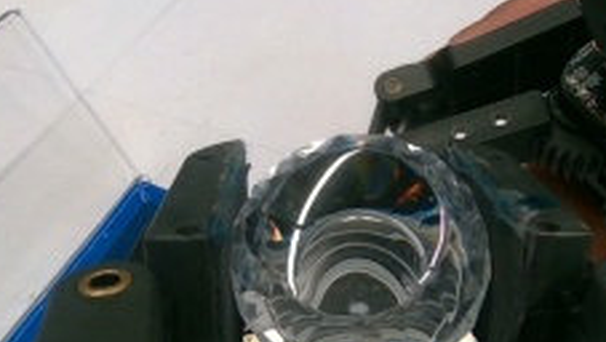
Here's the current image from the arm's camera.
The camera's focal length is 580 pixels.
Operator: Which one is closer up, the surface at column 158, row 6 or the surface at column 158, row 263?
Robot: The surface at column 158, row 263.
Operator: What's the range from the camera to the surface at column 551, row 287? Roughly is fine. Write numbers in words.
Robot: Eight centimetres.
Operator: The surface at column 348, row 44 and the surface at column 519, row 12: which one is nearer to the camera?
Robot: The surface at column 519, row 12.
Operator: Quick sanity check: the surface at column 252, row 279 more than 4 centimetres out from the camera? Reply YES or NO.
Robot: YES.
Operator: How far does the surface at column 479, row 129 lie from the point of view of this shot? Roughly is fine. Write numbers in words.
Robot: Fifteen centimetres.
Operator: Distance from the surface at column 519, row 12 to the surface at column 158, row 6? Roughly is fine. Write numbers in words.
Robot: Twenty-seven centimetres.
